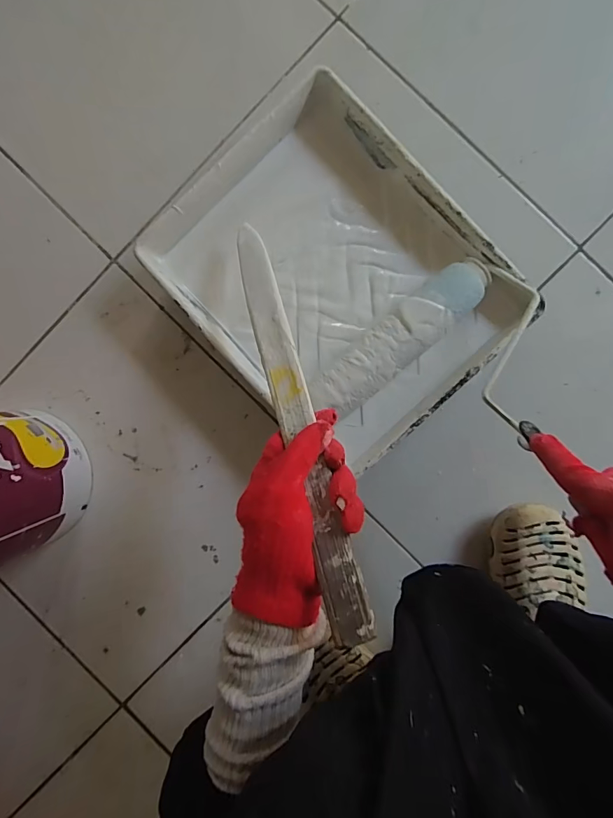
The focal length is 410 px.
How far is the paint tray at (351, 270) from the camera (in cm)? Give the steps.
Edges: (220, 157), (446, 401)
Actual span ≈ 37.5 cm
Span in the image = √((446 - 220)² + (401 - 157)²) = 333 px
Distance = focal length × actual span / span in the image = 410 × 37.5 / 333 = 46.2 cm
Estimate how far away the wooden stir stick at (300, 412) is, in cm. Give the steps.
Edges: (245, 225), (359, 645)
Actual span ≈ 35.6 cm
Span in the image = √((359 - 245)² + (645 - 225)²) = 435 px
Distance = focal length × actual span / span in the image = 410 × 35.6 / 435 = 33.6 cm
